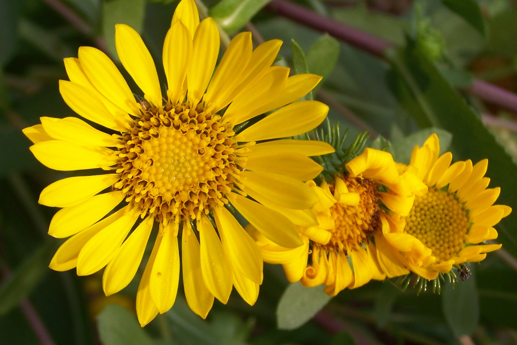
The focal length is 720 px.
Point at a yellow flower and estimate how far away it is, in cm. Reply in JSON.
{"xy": [348, 227], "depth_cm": 10.0}
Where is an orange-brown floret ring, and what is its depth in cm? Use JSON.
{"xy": [177, 162], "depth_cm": 10.6}
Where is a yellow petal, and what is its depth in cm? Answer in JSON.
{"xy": [193, 274], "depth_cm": 10.3}
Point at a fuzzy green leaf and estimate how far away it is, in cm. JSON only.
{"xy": [300, 305], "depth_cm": 10.8}
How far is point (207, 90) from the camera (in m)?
0.104
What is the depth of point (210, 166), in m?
0.105
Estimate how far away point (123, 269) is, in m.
0.102
